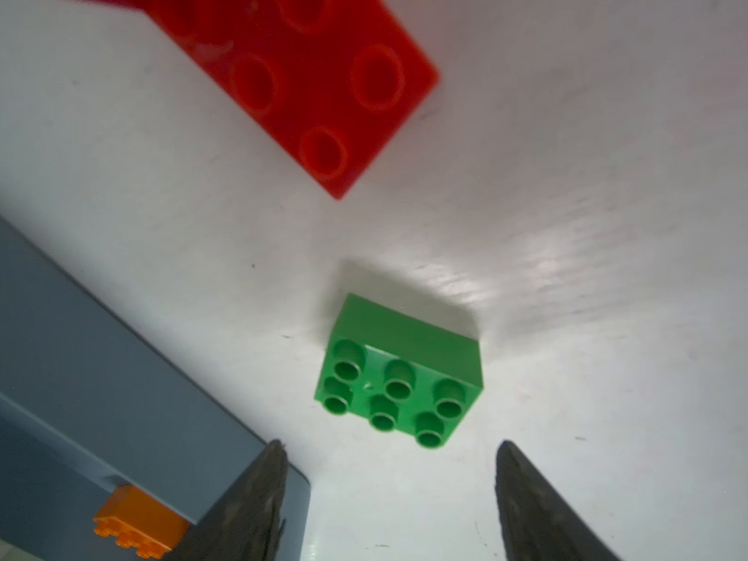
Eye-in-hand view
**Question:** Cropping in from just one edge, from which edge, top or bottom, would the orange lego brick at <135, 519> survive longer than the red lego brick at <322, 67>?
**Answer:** top

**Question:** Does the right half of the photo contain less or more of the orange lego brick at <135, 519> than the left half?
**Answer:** less

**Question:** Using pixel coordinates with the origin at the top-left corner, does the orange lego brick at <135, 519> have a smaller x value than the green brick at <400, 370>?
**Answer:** yes

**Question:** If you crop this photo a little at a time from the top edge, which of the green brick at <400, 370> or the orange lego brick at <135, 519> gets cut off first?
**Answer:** the green brick

